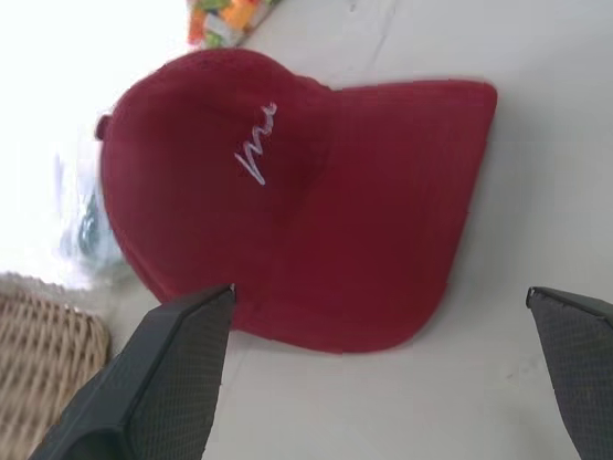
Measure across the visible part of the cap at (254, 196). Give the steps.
Real span ≈ 17.2 cm
Edge pixels: (101, 176), (463, 224)
Span in the image = √((463 − 101)² + (224 − 176)²) = 365 px
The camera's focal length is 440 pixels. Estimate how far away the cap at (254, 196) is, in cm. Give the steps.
Distance = focal length × real span ÷ span in the image = 440 × 17.2 ÷ 365 = 20.7 cm
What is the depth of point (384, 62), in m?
0.311
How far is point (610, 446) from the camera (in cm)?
7.1
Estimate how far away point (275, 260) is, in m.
0.214
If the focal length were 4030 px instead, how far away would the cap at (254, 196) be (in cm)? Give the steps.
Distance = focal length × real span ÷ span in the image = 4030 × 17.2 ÷ 365 = 189.9 cm
